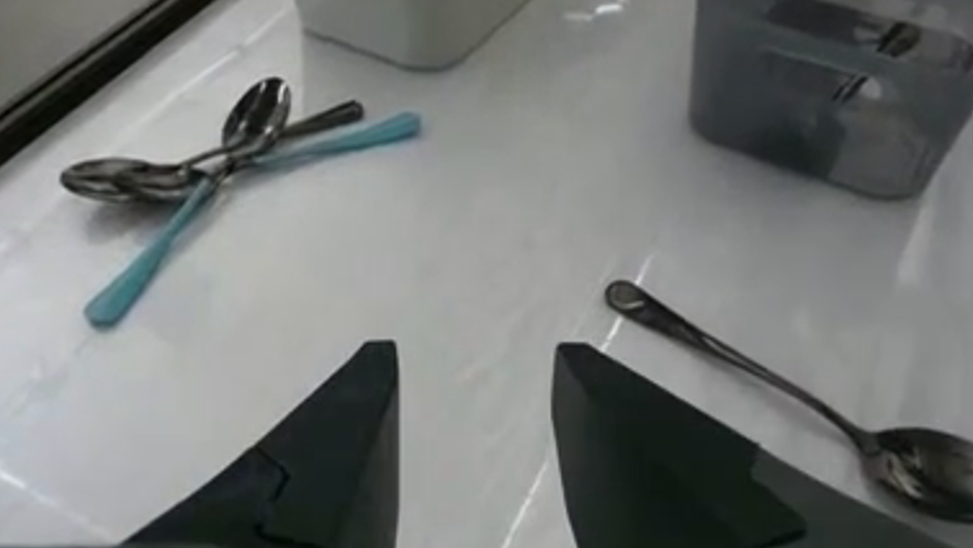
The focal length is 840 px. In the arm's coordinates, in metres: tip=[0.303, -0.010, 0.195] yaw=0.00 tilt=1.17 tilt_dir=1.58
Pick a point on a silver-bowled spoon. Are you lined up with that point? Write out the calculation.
Silver-bowled spoon: at (925, 466)
Spot straight below the gripper: below the picture
Error right in the picture: about 0.172 m
Error up in the picture: about 0.092 m
Picture right, in the arm's axes = (cos(yaw), sin(yaw)) = (cos(0.00), sin(0.00)) = (1.000, 0.000)
Picture up, in the arm's axes = (-sin(yaw), cos(yaw)) = (0.000, 1.000)
Move = error right * picture right + error up * picture up = 0.172 * (1.000, 0.000) + 0.092 * (0.000, 1.000) = (0.172, 0.092) m
Goal = tip + move = (0.303, -0.010) + (0.172, 0.092) = (0.475, 0.082) m
Length of the move = sqrt(0.172^2 + 0.092^2) = 0.195 m
Lined up (within 0.02 m)? 0.195 >= 0.02, so no
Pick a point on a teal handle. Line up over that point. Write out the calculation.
Teal handle: at (119, 297)
Spot straight below the gripper: below the picture
Error right in the picture: about -0.149 m
Error up in the picture: about 0.200 m
Picture right, in the arm's axes = (cos(yaw), sin(yaw)) = (cos(0.00), sin(0.00)) = (1.000, 0.000)
Picture up, in the arm's axes = (-sin(yaw), cos(yaw)) = (0.000, 1.000)
Move = error right * picture right + error up * picture up = -0.149 * (1.000, 0.000) + 0.200 * (0.000, 1.000) = (-0.149, 0.200) m
Goal = tip + move = (0.303, -0.010) + (-0.149, 0.200) = (0.154, 0.190) m
Length of the move = sqrt((-0.149)^2 + 0.200^2) = 0.249 m
Lined up before moving (within 0.02 m)? 0.249 >= 0.02, so no
